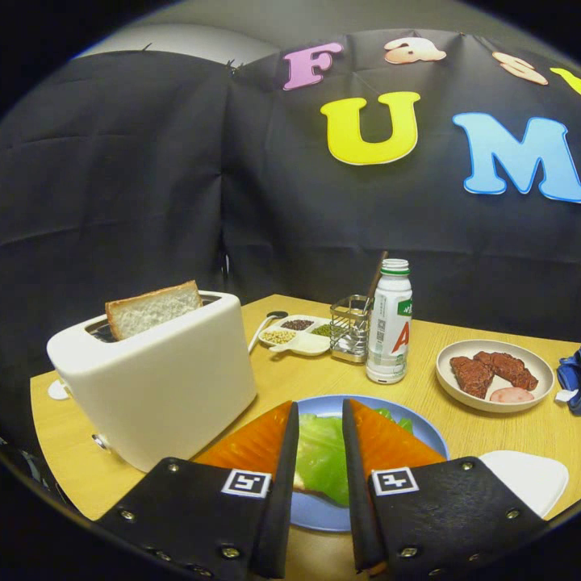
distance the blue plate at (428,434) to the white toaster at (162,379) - 26.3 centimeters
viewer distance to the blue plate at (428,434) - 21.6 centimeters
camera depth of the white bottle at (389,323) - 33.2 centimeters
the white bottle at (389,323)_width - 5.5 centimeters
